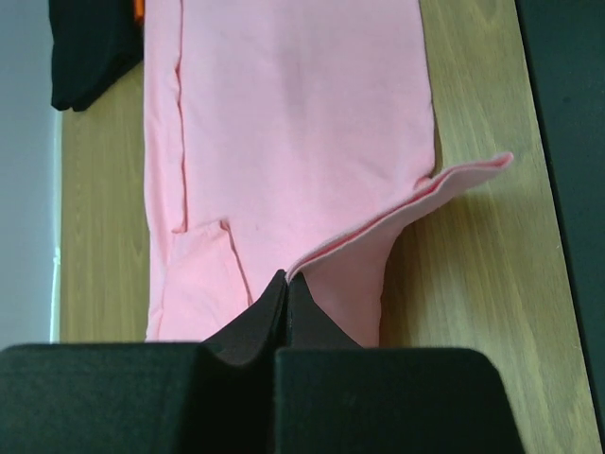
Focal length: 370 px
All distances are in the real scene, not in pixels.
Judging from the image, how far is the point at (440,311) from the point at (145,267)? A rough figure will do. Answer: 38 cm
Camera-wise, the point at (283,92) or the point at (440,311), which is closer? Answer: the point at (440,311)
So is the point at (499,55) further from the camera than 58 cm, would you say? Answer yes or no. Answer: no
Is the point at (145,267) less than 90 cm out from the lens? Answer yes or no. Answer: yes
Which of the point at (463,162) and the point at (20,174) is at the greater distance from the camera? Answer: the point at (20,174)
